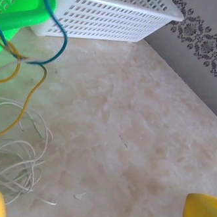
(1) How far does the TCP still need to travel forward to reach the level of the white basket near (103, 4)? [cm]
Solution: 30.3 cm
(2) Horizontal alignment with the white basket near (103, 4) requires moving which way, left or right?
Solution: right
